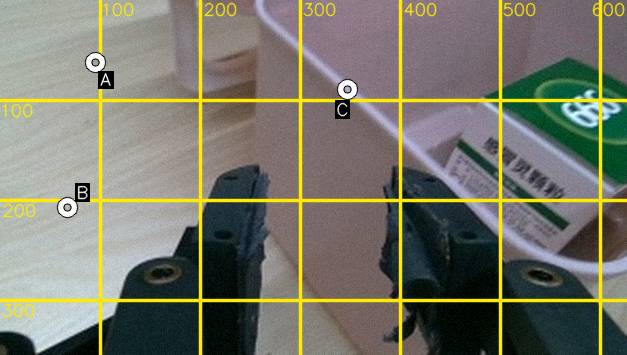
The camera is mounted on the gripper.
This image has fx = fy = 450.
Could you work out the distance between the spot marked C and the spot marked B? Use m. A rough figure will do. 0.19
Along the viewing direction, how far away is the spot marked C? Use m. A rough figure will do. 0.15
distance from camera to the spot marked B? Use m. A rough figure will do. 0.25
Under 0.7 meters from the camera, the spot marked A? yep
